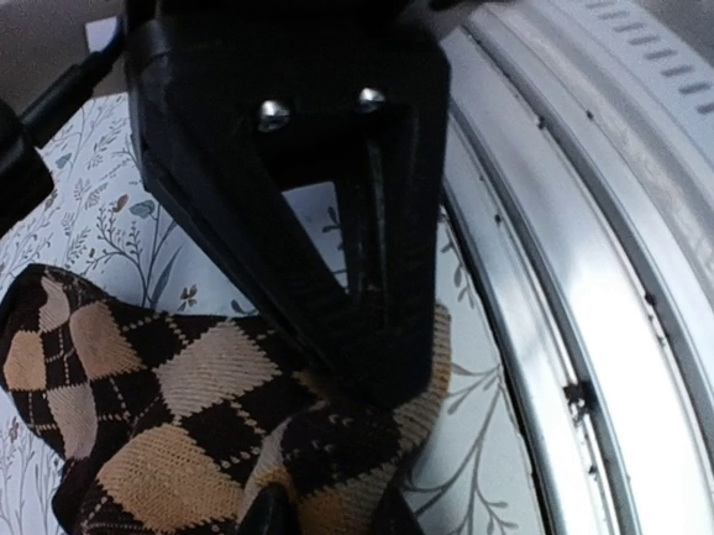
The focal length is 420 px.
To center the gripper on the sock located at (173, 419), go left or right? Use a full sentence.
Relative to the end effector, the sock located at (173, 419) falls on the left.
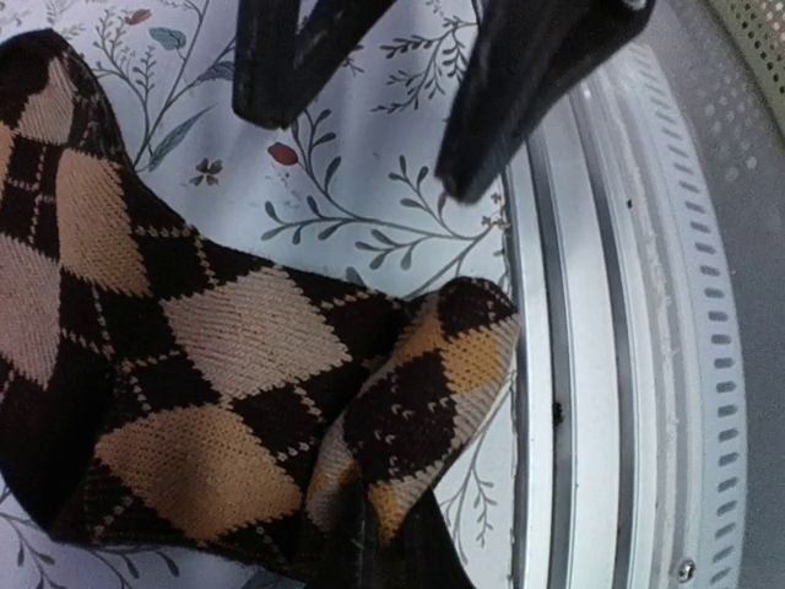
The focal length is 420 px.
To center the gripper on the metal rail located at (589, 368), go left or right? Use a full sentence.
Relative to the end effector, the metal rail located at (589, 368) falls on the right.
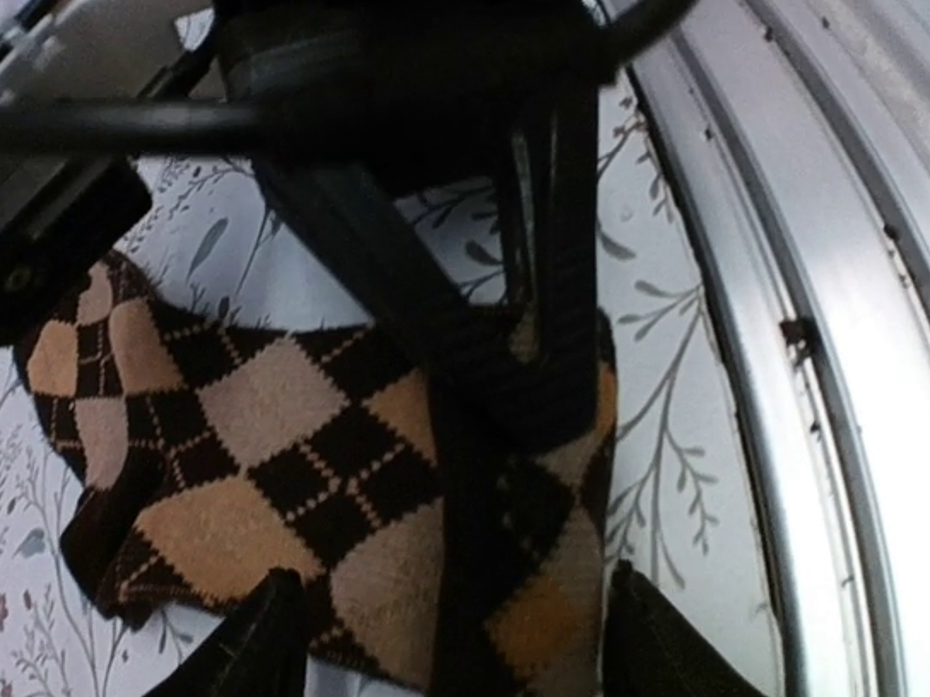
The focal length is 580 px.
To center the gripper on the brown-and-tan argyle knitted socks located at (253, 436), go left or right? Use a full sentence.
Relative to the end effector, the brown-and-tan argyle knitted socks located at (253, 436) falls on the left.
